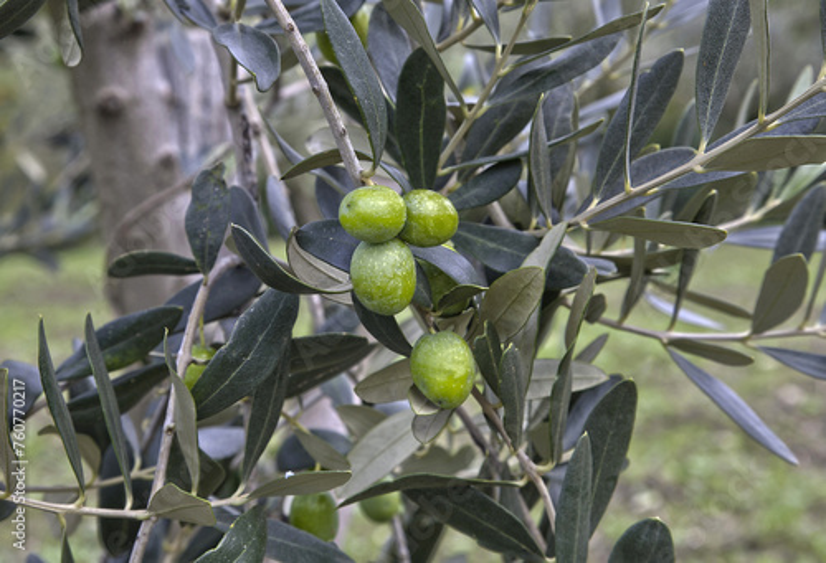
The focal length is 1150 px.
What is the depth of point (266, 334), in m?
0.342
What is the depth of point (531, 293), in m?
0.322
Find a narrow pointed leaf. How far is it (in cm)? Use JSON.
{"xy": [109, 408], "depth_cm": 34.3}
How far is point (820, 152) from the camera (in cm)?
31.4
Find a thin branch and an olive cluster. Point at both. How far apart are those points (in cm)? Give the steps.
Thin branch: pixel (522, 464), depth ≈ 35.9 cm
Olive cluster: pixel (400, 278), depth ≈ 29.9 cm
Difference in the image plane ≈ 6.9 cm
Depth difference = 35.9 - 29.9 = 6.0 cm
Total distance = √(difference in the image plane² + depth difference²) = √(6.9² + 6.0²) = 9.1 cm
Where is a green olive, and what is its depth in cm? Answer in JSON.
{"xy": [443, 369], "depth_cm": 31.4}
